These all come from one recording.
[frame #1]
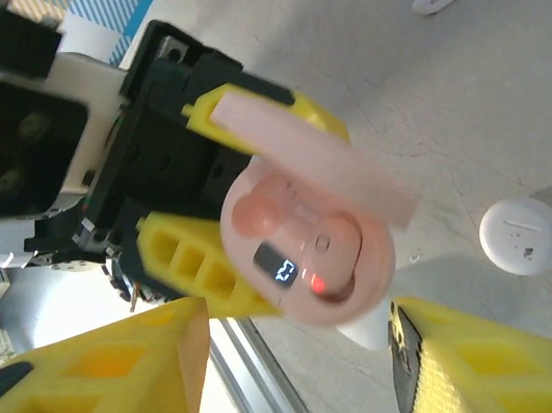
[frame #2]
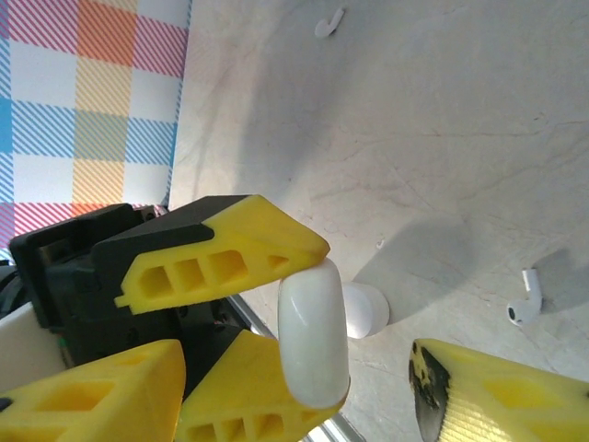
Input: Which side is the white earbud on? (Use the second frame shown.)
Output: right
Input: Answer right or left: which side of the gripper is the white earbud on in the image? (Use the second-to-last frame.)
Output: right
